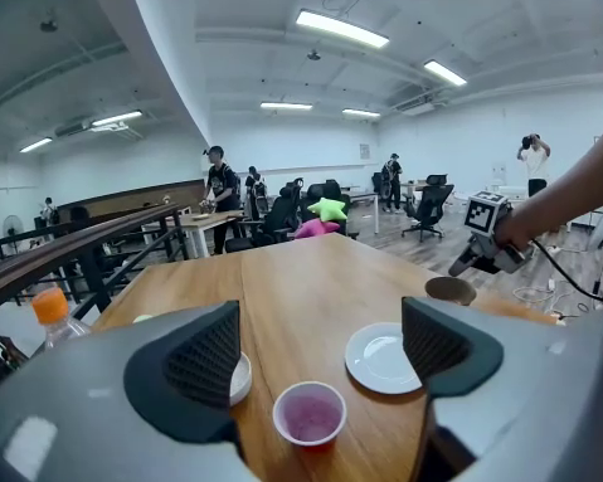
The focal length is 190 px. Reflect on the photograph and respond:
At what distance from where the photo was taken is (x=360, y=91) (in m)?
3.974

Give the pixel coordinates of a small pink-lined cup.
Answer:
(309,412)

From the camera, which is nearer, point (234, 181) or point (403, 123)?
point (234, 181)

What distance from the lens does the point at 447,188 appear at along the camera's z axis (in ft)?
7.100

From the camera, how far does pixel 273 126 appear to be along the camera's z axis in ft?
16.272

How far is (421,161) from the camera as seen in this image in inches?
180.51

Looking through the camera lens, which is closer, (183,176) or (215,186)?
(215,186)

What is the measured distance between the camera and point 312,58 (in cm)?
192.7

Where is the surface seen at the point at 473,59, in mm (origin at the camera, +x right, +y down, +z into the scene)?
(3638, -3790, 1911)

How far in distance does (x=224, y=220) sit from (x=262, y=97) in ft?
11.554

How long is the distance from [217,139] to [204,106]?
1495 millimetres

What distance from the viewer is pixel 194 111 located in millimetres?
2254

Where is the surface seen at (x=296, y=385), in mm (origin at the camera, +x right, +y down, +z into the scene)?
(-10, 172, 202)

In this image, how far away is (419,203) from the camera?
2.497 meters

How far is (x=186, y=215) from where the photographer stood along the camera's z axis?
8.470ft

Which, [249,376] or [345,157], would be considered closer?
[249,376]

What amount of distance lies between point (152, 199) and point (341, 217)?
208.17 inches

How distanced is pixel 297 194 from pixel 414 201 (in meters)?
2.084
